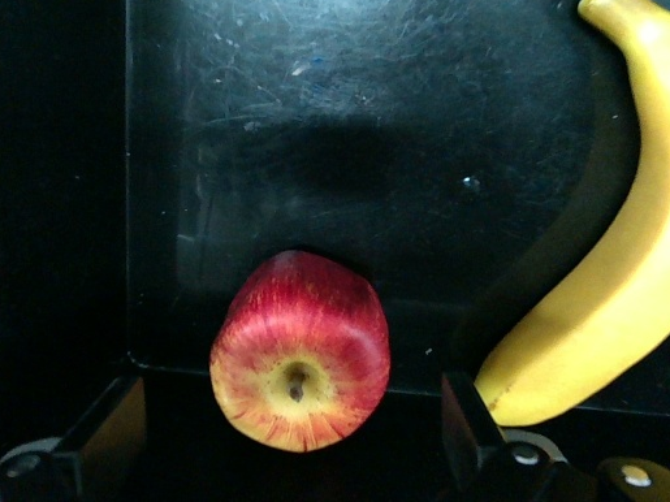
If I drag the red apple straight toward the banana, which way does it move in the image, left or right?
right
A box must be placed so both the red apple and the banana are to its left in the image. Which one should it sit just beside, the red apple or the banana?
the banana
